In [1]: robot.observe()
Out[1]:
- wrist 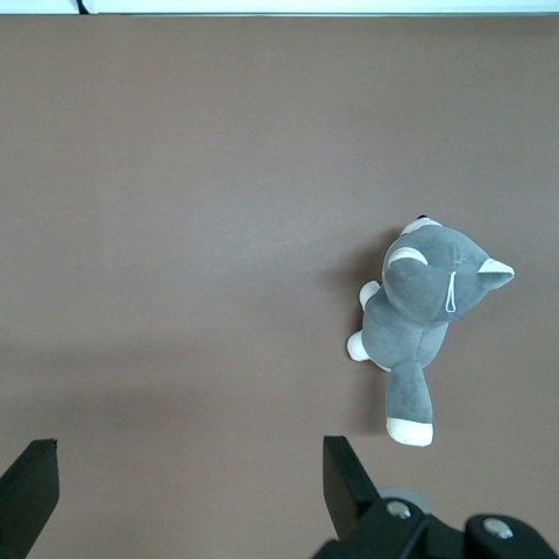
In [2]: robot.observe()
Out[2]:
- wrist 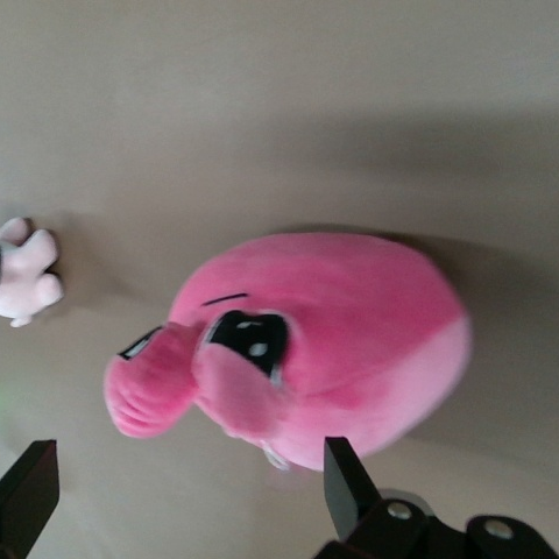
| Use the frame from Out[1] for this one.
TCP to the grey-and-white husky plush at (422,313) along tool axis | 34.8 centimetres |
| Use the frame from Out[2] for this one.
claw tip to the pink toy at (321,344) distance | 7.6 centimetres |
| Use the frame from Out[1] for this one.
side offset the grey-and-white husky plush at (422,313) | 24.5 centimetres to the right |
